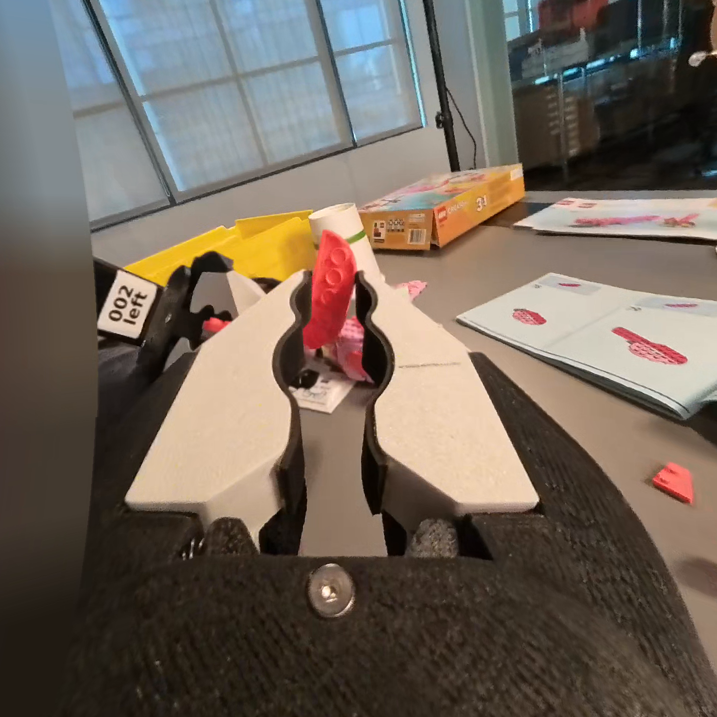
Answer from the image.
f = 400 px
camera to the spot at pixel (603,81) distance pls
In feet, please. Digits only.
11.2
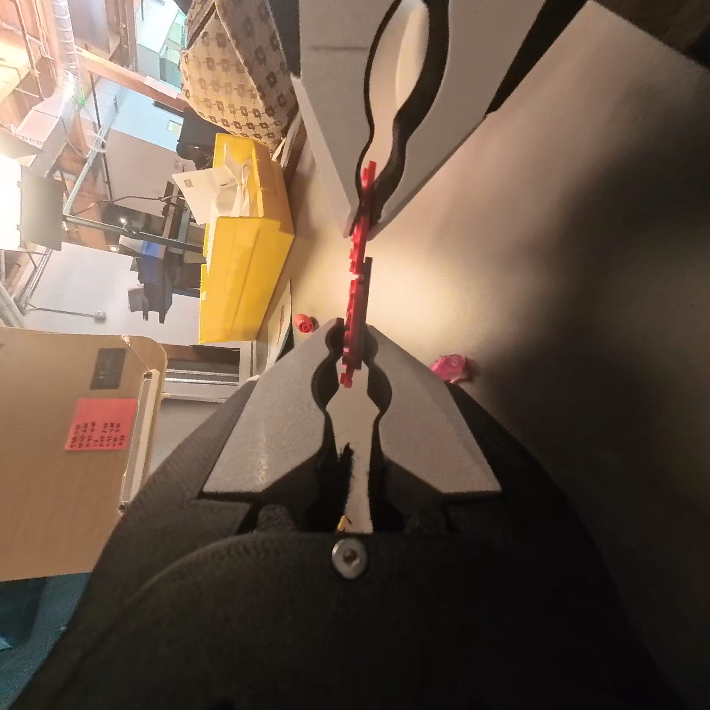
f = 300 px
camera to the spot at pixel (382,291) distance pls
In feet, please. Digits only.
0.7
